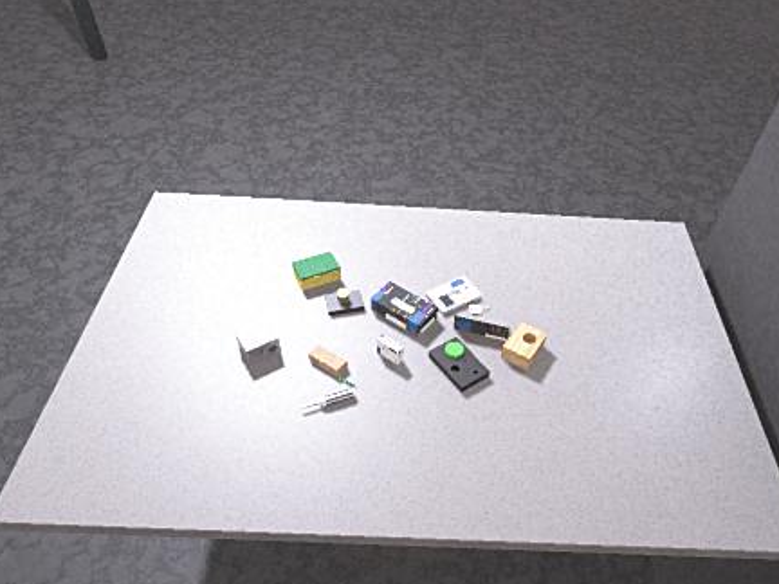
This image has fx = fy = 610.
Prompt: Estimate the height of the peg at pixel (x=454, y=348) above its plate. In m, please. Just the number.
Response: 0.007

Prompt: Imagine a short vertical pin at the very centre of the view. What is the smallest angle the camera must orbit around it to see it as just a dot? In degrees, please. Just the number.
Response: 45

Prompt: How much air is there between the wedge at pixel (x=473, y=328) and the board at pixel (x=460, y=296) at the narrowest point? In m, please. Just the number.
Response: 0.015

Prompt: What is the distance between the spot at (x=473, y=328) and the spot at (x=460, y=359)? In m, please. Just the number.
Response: 0.086

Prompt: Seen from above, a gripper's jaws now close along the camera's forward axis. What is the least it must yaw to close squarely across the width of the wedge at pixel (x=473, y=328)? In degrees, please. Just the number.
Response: 17

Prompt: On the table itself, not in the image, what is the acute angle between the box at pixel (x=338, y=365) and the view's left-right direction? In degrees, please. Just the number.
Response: 36

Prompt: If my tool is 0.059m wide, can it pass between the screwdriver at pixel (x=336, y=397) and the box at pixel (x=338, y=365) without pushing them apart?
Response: no

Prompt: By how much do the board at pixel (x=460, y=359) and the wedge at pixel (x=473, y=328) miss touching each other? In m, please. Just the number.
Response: 0.031

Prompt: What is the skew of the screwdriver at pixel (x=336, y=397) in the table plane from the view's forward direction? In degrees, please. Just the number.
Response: 69

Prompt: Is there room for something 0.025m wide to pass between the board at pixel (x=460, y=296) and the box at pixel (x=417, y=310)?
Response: no

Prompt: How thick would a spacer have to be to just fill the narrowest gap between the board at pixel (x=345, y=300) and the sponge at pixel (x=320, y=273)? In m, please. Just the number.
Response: 0.040

